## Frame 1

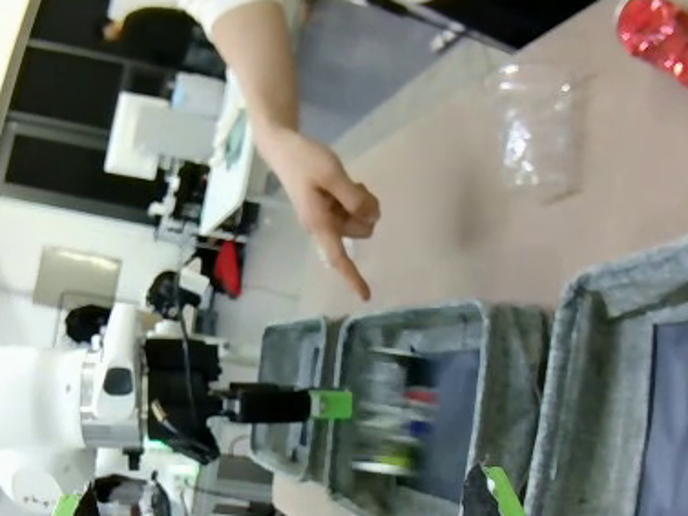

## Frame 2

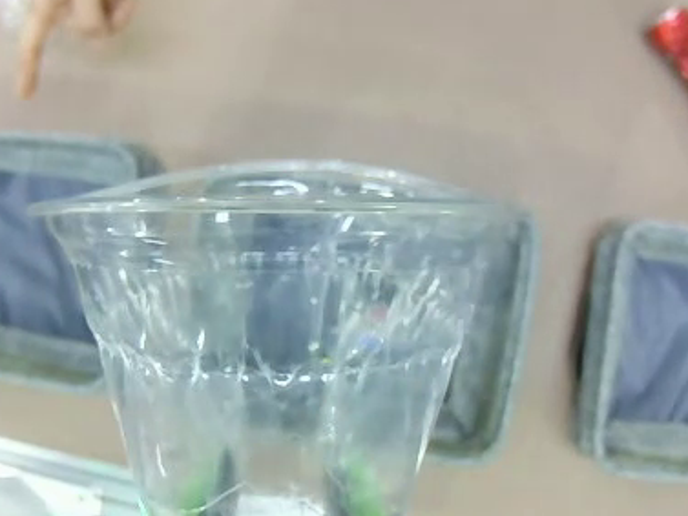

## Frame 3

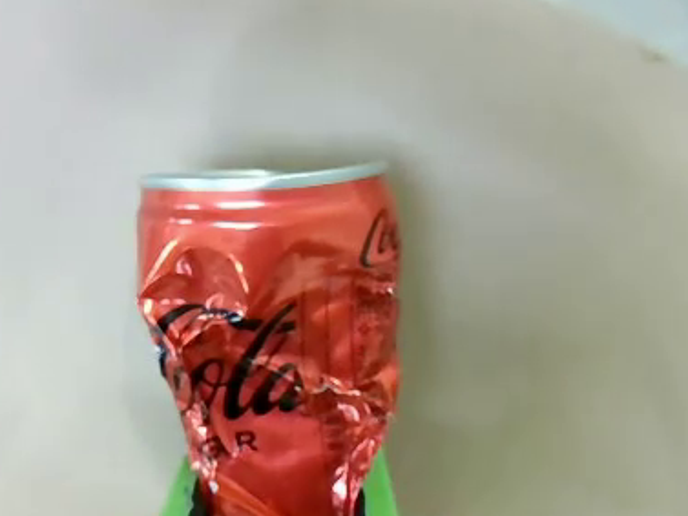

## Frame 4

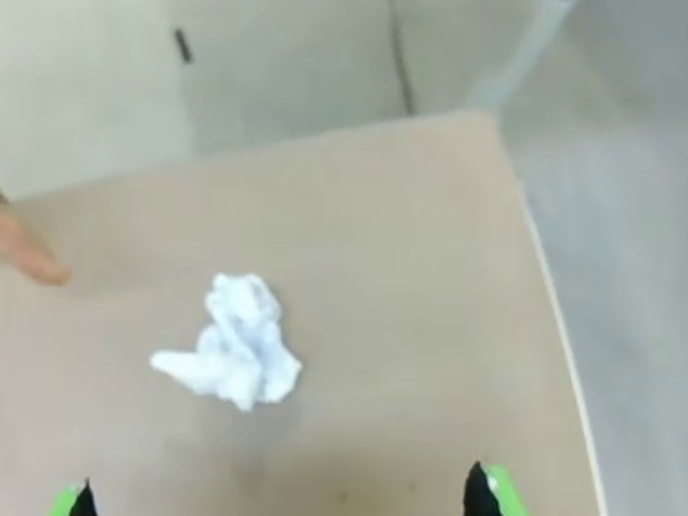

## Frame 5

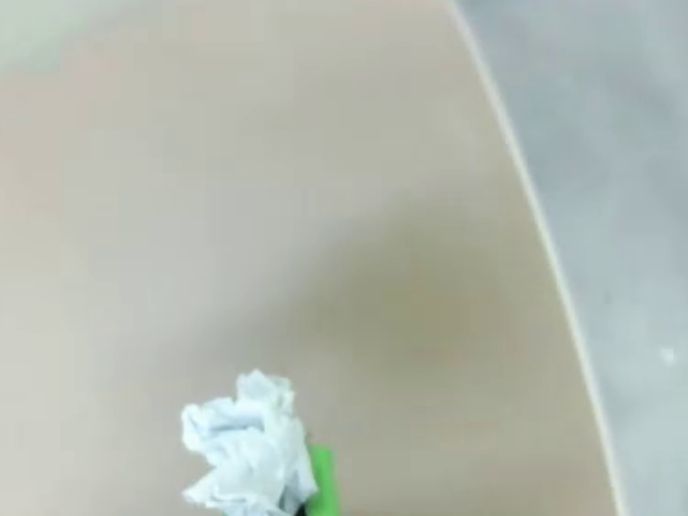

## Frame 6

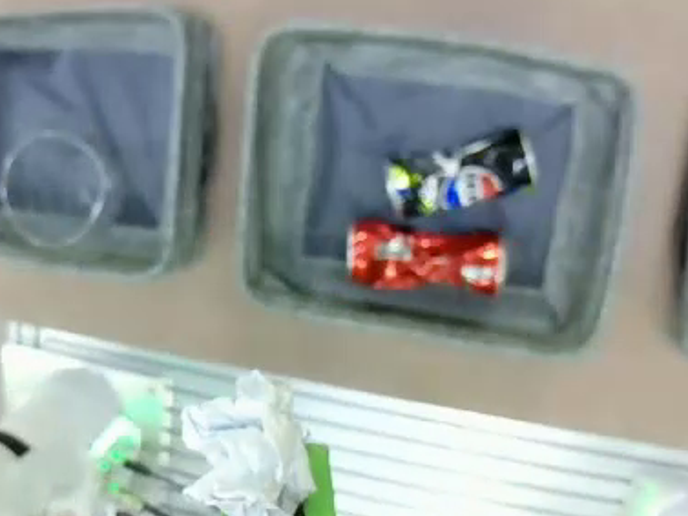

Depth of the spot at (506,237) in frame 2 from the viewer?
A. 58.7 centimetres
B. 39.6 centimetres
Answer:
A.
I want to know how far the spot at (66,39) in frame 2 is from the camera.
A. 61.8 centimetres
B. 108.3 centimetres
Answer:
A.
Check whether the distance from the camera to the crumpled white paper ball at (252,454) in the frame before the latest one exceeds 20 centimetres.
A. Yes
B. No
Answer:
B.
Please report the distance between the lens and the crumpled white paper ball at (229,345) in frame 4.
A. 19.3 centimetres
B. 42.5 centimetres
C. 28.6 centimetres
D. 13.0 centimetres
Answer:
C.
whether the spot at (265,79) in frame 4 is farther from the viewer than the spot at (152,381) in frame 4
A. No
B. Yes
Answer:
B.
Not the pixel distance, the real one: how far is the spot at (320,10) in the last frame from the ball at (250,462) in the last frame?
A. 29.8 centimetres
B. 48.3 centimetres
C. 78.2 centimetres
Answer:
B.
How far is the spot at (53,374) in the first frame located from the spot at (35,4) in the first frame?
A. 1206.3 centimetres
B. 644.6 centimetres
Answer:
B.
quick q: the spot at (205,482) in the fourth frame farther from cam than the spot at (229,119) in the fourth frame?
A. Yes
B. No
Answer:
B.
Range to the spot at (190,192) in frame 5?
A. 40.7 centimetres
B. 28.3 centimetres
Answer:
B.
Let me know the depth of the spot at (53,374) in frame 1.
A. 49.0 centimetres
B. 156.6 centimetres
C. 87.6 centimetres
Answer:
A.
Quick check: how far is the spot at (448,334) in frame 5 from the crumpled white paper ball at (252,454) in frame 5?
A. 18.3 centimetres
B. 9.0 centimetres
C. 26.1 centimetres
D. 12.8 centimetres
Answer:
A.
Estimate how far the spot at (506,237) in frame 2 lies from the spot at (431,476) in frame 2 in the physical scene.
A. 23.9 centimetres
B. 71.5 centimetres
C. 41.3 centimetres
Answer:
A.
